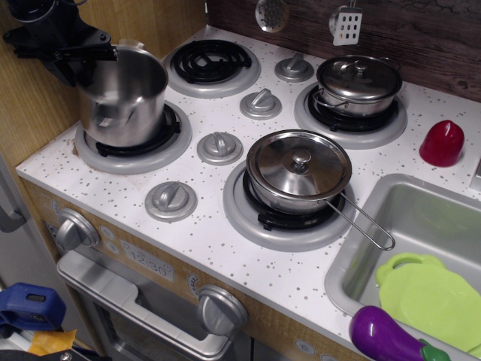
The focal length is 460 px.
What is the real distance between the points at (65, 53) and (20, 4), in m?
0.075
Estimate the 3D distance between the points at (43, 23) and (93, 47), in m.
0.056
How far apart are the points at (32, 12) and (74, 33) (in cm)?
4.9
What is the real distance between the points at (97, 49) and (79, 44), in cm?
2.2
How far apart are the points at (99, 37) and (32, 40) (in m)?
0.064
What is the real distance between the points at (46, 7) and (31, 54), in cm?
8.3
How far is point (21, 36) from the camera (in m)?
0.428
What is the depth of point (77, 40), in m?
0.422
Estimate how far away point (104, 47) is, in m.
0.440
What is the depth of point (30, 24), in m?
0.380
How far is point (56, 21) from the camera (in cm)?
39.7
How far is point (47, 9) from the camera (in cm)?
37.9
